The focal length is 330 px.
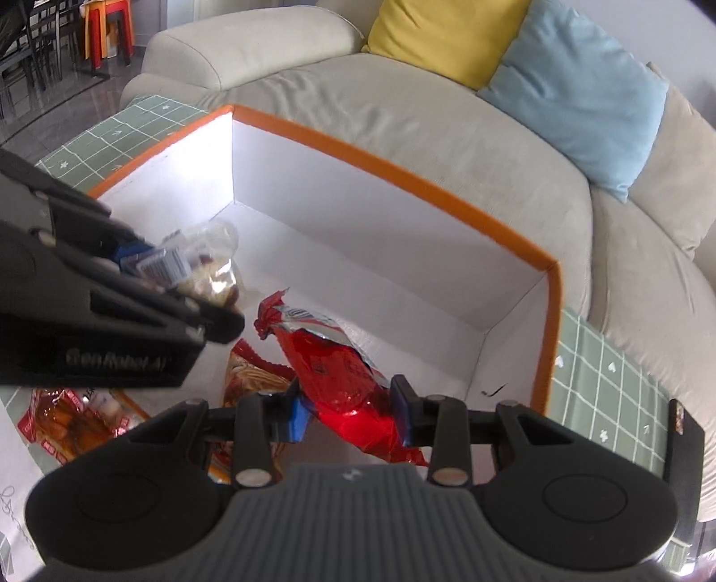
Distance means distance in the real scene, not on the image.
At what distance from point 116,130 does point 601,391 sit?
2.467 feet

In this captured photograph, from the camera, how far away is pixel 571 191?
0.520 metres

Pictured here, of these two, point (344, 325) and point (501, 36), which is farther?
point (501, 36)

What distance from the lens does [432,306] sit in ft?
0.994

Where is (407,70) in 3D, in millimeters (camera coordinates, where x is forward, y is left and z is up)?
(670, -132, 569)

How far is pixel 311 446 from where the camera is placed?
0.721ft

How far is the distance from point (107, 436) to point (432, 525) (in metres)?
0.211

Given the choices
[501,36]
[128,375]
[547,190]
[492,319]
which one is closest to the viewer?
[128,375]

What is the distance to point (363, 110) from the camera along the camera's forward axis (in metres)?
0.485

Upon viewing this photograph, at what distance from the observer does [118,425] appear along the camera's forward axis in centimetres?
16.6

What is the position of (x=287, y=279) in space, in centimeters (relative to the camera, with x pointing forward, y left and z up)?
(28.7, 5.8, 2.0)

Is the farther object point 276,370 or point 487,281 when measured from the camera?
point 487,281

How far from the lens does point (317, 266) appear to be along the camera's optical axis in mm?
300

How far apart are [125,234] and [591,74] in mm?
899

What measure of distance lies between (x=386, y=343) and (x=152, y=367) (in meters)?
0.213

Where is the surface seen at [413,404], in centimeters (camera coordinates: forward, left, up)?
(10.1, -1.9, -3.2)

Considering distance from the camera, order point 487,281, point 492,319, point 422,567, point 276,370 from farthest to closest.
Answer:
point 492,319, point 487,281, point 276,370, point 422,567

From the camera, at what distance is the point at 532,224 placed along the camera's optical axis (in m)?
0.427

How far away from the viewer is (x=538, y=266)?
0.719 ft

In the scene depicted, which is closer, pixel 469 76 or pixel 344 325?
pixel 344 325

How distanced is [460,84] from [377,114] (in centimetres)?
40.0

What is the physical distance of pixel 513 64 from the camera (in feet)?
1.923
